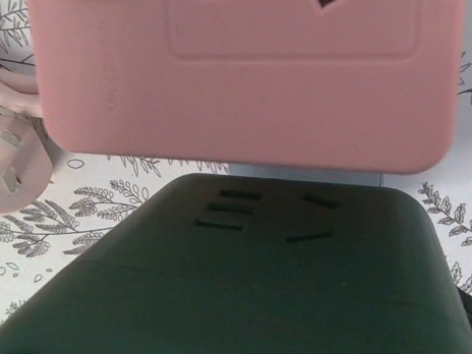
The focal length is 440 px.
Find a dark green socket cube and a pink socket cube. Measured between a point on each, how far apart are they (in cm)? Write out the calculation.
Dark green socket cube: pixel (263, 287), depth ≈ 6.5 cm
Pink socket cube: pixel (248, 30), depth ≈ 5.4 cm
Offset across the image ≈ 3.5 cm
Depth offset = 6.5 − 5.4 = 1.1 cm
Total distance = √(offset across the image² + depth offset²) = √(3.5² + 1.1²) = 3.7 cm
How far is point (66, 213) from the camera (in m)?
0.183
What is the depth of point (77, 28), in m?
0.060
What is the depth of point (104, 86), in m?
0.062
